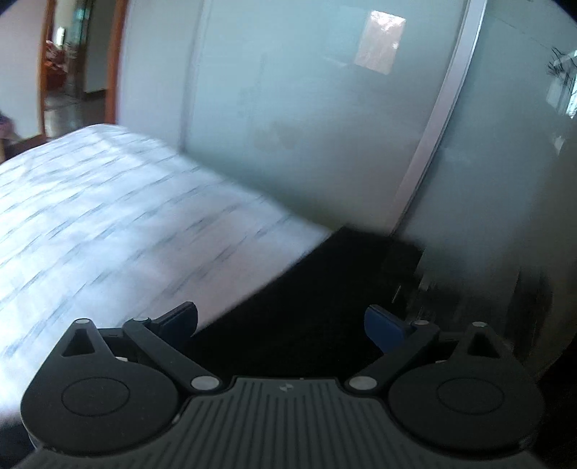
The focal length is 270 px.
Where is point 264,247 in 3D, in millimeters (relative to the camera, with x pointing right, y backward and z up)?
(-23, -315, -8)

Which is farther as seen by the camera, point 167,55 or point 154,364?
point 167,55

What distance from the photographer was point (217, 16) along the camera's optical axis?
57.2 cm

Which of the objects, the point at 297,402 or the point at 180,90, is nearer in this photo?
the point at 297,402

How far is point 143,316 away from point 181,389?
18.6cm

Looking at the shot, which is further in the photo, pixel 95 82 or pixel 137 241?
pixel 95 82

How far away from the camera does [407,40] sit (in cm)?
38.3

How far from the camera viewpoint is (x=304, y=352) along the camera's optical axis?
0.224m

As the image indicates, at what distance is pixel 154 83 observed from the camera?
868 mm

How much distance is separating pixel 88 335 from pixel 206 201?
303 millimetres

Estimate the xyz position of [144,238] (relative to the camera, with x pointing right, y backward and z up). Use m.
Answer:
(-0.162, -0.281, 0.003)

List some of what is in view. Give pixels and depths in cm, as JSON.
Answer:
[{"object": "black pants", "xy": [317, 299], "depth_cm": 27.2}]

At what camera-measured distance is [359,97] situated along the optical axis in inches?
19.45

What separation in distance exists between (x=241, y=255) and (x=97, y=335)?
0.744ft

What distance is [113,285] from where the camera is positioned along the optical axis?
0.735 feet

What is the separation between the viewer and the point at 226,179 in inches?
16.22

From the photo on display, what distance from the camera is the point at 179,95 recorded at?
0.799m

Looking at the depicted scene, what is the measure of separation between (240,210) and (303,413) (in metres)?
0.325
